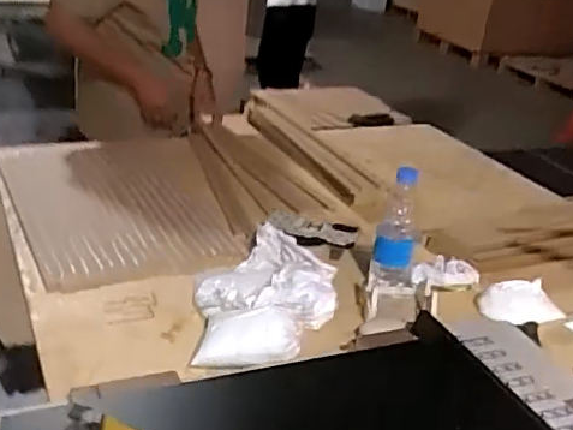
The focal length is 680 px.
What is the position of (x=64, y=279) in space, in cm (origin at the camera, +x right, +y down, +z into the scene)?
(-37.0, 10.7, 111.1)

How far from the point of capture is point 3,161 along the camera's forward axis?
1.491 m

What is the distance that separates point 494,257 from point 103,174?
83.3cm

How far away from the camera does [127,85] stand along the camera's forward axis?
1.803 m

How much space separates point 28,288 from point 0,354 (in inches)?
42.38

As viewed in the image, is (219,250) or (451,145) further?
(451,145)

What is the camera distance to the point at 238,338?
935mm

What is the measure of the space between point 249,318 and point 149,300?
0.608 feet

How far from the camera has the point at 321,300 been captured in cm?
101.0

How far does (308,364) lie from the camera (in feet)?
2.818

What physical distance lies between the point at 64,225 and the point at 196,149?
44.9cm

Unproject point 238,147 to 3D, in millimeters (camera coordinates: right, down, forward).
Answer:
(-128, -173, 1811)

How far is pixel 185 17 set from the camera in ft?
6.445

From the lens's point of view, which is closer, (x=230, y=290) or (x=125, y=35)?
(x=230, y=290)

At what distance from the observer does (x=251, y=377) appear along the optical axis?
827mm

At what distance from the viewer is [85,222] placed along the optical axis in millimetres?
1322

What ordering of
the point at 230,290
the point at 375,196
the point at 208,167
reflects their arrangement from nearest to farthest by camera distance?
the point at 230,290
the point at 375,196
the point at 208,167

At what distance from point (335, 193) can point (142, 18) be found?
726 mm

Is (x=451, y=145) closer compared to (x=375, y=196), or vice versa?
(x=375, y=196)

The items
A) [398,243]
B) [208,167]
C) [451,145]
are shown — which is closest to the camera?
[398,243]

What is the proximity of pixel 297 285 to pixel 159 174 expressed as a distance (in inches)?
25.40

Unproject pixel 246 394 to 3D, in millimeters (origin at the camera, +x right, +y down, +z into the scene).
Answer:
(-48, 217, 798)

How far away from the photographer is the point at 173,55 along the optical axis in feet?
6.128
